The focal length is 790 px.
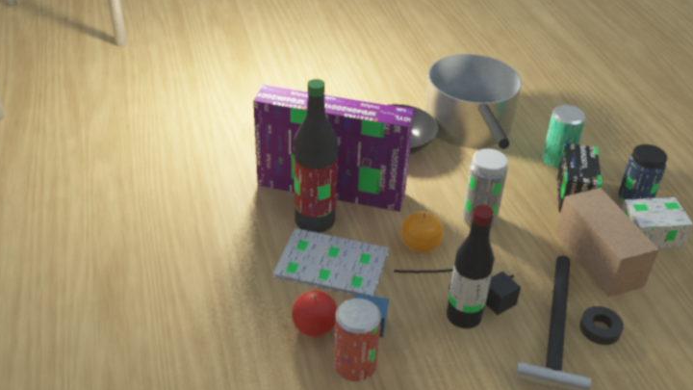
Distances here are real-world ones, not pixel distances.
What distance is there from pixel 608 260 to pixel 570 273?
8.8cm

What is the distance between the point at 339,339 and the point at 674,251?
0.690m

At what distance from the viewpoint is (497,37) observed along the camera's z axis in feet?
6.756

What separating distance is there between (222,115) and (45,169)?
38.4cm

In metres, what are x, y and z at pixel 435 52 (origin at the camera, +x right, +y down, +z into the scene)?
(0.225, -0.360, 1.987)

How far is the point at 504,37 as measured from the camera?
2061 millimetres

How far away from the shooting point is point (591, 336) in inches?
50.50

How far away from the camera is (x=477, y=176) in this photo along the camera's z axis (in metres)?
1.407

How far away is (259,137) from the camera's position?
1485 mm

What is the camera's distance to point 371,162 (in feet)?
4.783

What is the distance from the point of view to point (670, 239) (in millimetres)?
1447

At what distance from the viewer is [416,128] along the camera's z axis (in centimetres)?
170.3

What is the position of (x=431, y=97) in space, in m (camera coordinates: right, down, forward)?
(0.181, -0.207, 1.675)

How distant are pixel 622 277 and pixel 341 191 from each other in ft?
1.749

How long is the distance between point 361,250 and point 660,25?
1.238m

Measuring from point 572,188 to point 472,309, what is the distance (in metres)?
0.370

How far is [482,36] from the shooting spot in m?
2.061

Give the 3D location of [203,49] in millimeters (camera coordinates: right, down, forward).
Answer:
(-353, -360, 1959)
